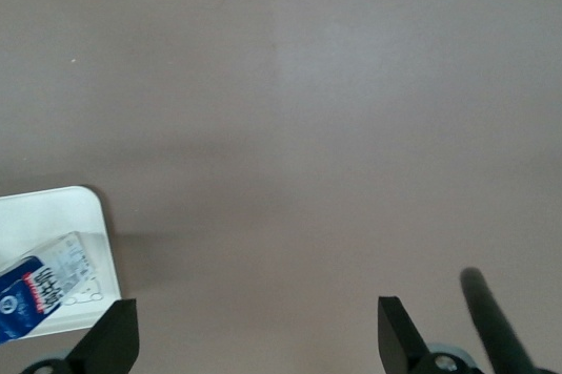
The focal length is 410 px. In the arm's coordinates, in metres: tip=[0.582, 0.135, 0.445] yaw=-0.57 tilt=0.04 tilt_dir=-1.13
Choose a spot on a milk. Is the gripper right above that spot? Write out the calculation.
Milk: pixel (15, 302)
Where the gripper would land: (263, 154)
Offset right in the picture ≈ -0.268 m
Offset up in the picture ≈ -0.132 m
Picture right, in the arm's axes = (cos(yaw), sin(yaw)) = (cos(-0.57), sin(-0.57)) = (0.842, -0.540)
Picture up, in the arm's axes = (-sin(yaw), cos(yaw)) = (0.540, 0.842)
Move = offset right · picture right + offset up · picture up = -0.268 · (0.842, -0.540) + (-0.132) · (0.540, 0.842) = (-0.297, 0.034) m
New position = tip + move = (0.582, 0.135) + (-0.297, 0.034) = (0.285, 0.169) m
Length of the move = √((-0.297)² + 0.034²) = 0.299 m
Lined up (within 0.02 m)? 0.299 ≥ 0.02, so no
